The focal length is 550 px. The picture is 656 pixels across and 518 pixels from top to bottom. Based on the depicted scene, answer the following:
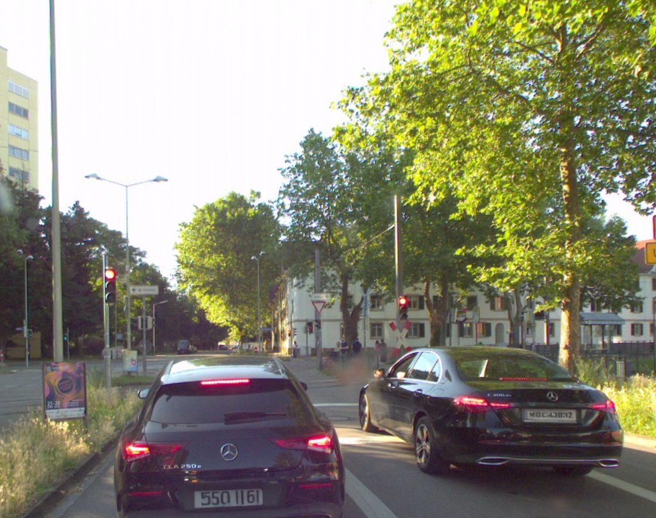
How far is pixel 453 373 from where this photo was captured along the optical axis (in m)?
6.33

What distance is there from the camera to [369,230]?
37.7m

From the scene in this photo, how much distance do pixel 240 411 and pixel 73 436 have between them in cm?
455

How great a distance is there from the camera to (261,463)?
11.3 ft

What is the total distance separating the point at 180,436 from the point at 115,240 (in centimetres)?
6486

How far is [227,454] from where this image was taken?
3.42m

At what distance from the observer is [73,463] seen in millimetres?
5758

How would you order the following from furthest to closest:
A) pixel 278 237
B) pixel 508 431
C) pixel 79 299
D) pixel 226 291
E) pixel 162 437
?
1. pixel 226 291
2. pixel 79 299
3. pixel 278 237
4. pixel 508 431
5. pixel 162 437

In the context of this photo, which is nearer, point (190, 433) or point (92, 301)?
point (190, 433)

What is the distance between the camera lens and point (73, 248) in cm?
5526

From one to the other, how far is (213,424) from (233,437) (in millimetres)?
165

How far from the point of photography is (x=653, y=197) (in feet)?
58.4

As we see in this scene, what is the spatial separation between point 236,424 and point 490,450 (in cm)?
300

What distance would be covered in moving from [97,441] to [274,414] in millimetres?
4845

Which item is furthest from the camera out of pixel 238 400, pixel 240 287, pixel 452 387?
pixel 240 287

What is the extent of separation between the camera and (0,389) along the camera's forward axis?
58.3 feet

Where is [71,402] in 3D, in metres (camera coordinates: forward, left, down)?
(7.62, 3.96, 2.14)

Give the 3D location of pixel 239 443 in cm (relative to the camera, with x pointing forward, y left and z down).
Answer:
(349, 60, 122)

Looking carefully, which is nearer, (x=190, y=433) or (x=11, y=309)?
(x=190, y=433)

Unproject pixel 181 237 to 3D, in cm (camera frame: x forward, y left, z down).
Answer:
(6360, 1776, -261)

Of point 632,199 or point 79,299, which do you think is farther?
point 79,299

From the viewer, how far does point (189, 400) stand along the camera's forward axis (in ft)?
12.3

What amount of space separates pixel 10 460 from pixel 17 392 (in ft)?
48.0
